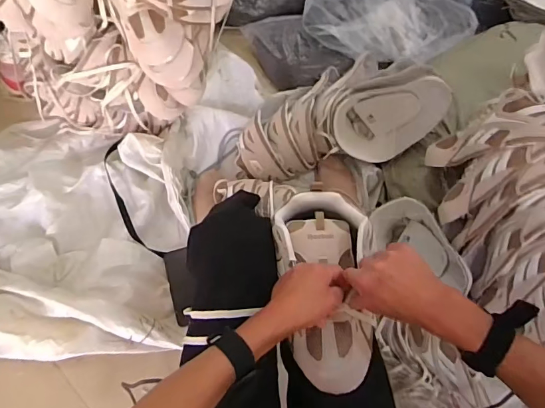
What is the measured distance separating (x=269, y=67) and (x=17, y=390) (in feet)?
2.99

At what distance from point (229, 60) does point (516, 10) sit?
2.315 ft

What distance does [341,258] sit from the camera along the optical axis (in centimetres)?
51.3

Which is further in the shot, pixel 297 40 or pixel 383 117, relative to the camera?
pixel 297 40

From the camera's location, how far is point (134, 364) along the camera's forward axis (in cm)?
79.3

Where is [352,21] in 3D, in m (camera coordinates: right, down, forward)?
(0.190, -0.431, 0.990)

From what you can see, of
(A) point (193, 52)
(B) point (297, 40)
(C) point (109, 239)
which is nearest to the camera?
(A) point (193, 52)

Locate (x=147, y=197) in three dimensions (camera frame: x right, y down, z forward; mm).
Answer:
(-276, -13, 904)

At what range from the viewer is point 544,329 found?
23.74 inches

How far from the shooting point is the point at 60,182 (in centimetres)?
92.5

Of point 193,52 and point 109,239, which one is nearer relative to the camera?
point 193,52

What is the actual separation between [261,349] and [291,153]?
0.56 m

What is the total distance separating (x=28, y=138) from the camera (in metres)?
1.00

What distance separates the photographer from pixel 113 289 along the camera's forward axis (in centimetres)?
78.8

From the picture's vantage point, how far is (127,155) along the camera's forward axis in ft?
3.01

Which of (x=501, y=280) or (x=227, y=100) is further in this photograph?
(x=227, y=100)

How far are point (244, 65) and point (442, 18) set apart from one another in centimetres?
49.3

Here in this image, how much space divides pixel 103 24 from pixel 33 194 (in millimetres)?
387

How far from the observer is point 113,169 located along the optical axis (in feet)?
3.07

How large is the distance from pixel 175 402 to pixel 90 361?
562 millimetres

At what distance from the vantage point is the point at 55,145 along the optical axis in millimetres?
959

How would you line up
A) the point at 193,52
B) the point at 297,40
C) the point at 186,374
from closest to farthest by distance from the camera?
the point at 186,374, the point at 193,52, the point at 297,40

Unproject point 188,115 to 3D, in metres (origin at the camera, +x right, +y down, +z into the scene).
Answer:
(-0.196, -0.206, 0.967)
